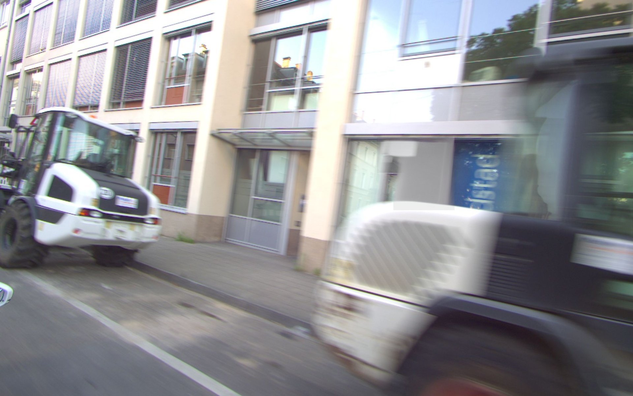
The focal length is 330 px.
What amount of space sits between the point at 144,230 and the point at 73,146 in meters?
1.69

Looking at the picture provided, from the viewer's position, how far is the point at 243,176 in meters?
10.9

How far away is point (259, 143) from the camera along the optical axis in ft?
32.1

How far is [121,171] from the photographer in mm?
5902

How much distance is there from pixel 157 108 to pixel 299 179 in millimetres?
5620

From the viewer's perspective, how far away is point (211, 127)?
9.52 metres

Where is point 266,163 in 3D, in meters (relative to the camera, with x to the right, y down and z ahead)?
(-1.89, -1.54, 11.94)

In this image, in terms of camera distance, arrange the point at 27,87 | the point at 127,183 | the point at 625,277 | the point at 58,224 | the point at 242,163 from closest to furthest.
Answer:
the point at 625,277
the point at 58,224
the point at 127,183
the point at 242,163
the point at 27,87

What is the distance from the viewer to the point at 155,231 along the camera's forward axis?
565 centimetres

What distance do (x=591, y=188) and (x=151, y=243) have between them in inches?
232

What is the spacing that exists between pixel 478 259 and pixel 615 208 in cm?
69

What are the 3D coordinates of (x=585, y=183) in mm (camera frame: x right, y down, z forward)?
(1418, -117, 1725)

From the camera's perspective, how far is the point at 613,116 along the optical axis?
5.87ft

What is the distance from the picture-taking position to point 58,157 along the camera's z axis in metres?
5.15

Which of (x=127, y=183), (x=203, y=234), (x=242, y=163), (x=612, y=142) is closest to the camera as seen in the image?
(x=612, y=142)

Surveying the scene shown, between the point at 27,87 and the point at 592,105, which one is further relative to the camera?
the point at 27,87

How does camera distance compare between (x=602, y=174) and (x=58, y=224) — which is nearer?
(x=602, y=174)

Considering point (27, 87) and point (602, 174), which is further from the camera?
point (27, 87)

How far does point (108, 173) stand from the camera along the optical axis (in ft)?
18.1

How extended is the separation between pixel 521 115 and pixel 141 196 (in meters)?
5.47

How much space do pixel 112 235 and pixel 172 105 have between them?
257 inches

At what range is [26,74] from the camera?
17.7 meters

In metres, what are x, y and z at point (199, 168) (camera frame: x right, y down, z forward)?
(-3.47, -1.07, 9.55)
